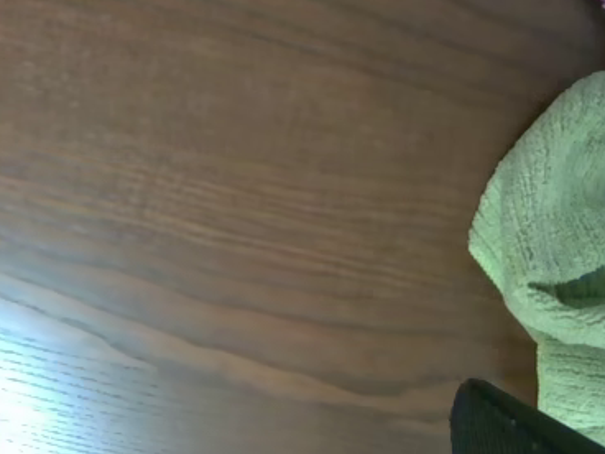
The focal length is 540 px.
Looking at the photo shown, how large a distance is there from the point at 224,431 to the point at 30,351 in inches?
4.81

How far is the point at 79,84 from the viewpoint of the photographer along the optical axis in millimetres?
279

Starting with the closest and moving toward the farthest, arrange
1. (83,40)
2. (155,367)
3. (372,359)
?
(83,40) → (155,367) → (372,359)

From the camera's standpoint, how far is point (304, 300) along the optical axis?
0.310 metres

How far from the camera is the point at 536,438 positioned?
76 mm

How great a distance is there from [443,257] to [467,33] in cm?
12.5

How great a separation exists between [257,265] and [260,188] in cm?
4.4

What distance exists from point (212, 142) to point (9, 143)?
114 mm

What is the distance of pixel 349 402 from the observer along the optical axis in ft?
1.049

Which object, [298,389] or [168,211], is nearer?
[168,211]

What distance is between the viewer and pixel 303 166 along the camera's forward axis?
11.97 inches

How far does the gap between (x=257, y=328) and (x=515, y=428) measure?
235 mm

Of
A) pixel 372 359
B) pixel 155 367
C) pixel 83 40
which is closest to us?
pixel 83 40

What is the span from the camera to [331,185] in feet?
1.009

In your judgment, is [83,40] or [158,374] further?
[158,374]

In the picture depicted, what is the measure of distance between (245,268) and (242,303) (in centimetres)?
2.0

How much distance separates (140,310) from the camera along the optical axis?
0.295 metres

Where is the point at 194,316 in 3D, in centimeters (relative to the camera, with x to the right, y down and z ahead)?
(-6.2, 5.1, 30.0)

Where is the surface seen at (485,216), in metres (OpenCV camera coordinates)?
(0.098, -0.006, 0.312)

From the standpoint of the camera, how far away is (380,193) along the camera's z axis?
1.026ft

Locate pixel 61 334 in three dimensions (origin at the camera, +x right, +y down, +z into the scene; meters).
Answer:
(-0.138, 0.062, 0.288)

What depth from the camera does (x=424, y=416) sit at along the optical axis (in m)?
0.328

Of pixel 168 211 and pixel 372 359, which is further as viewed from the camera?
pixel 372 359
